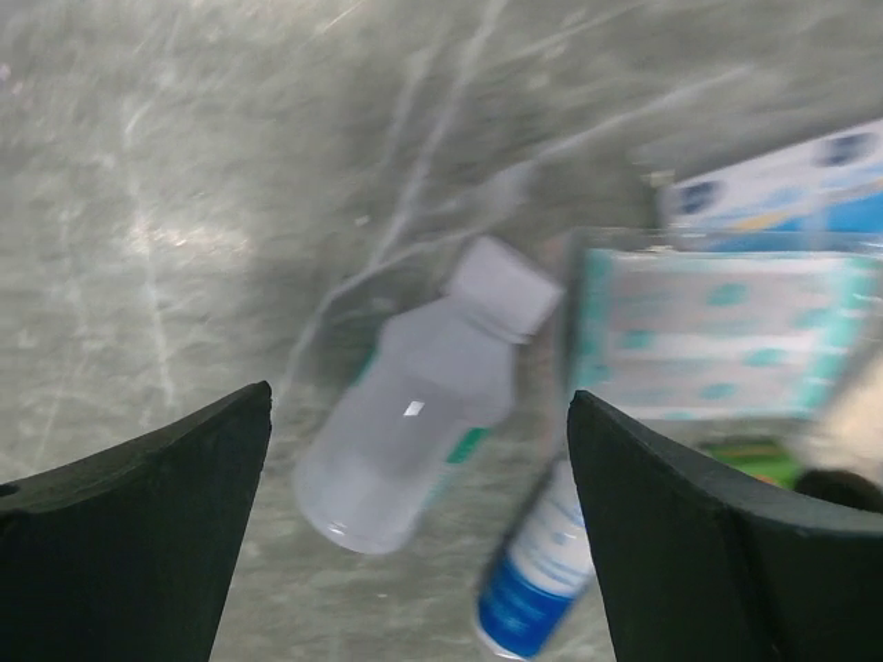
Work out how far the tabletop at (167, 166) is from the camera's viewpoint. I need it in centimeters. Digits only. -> 15.7
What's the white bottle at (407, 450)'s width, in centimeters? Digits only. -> 4.0
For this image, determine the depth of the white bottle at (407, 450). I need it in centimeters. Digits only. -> 15.6
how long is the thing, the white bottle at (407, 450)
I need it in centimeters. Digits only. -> 10.3
